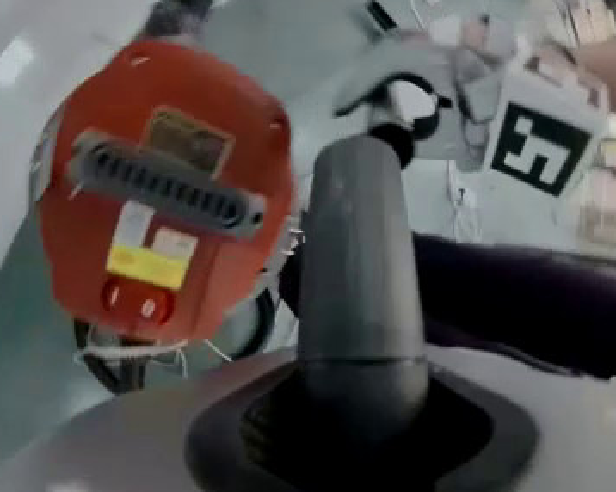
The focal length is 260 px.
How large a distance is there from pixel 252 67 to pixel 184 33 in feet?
1.534

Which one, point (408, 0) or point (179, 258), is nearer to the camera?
point (179, 258)

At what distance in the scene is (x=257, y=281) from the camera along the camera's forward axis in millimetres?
330

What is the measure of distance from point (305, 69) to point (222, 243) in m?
0.629

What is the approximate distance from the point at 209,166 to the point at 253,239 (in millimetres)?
78

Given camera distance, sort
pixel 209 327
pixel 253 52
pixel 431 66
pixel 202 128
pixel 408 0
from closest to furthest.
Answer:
1. pixel 431 66
2. pixel 202 128
3. pixel 209 327
4. pixel 253 52
5. pixel 408 0

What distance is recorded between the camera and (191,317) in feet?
0.742

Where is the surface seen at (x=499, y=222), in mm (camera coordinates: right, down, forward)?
(1027, -105, 1156)

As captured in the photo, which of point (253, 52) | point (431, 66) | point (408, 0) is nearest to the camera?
point (431, 66)

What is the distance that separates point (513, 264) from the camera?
0.887 ft

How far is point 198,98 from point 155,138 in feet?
0.142

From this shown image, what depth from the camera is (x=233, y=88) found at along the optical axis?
18.1 centimetres

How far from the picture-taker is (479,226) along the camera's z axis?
3.542 ft

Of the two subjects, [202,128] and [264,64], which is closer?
[202,128]

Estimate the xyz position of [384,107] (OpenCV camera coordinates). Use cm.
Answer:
(6.5, -12.2, 20.0)

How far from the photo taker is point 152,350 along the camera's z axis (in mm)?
232

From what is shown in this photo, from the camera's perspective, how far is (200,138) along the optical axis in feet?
0.609

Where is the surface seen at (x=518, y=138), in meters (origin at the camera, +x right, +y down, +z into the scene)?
(0.120, -0.061, 0.110)

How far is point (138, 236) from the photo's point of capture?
18.8 centimetres

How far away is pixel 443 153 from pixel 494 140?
0.065 metres

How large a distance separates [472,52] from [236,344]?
78.6 cm

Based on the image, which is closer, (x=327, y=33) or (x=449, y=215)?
(x=327, y=33)

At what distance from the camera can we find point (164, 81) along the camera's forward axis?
0.161 m
